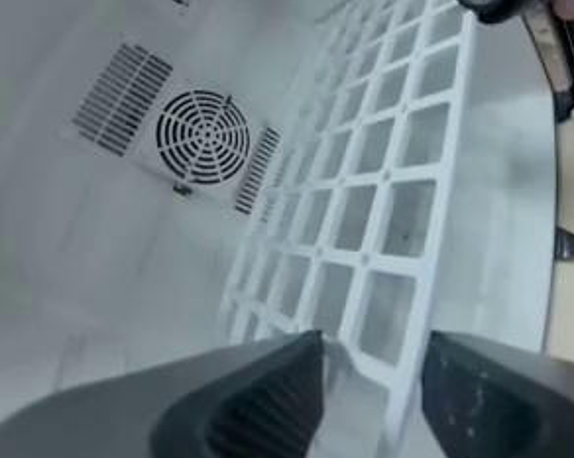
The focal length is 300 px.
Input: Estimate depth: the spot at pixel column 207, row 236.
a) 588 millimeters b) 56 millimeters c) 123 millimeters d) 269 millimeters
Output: d) 269 millimeters
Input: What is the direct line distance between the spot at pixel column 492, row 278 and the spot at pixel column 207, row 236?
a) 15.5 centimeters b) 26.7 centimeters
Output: b) 26.7 centimeters
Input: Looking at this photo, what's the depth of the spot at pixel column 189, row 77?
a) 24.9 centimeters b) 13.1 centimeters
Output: a) 24.9 centimeters
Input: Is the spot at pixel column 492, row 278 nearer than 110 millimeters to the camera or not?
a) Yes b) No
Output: b) No
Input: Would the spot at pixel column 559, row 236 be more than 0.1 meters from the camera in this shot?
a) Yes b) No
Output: a) Yes
